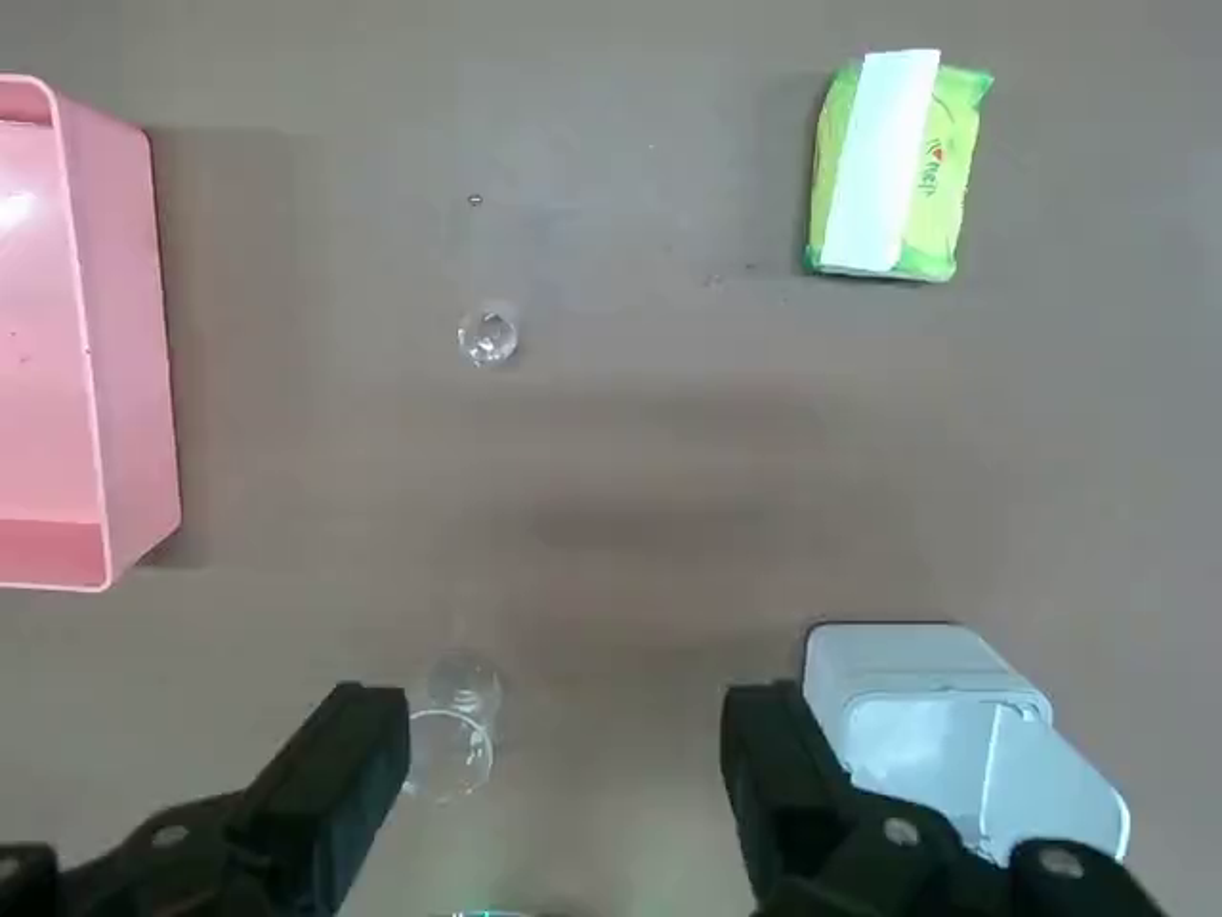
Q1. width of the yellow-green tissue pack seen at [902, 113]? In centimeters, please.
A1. 9.8 centimeters

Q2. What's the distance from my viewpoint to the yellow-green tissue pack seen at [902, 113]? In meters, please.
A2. 0.450 meters

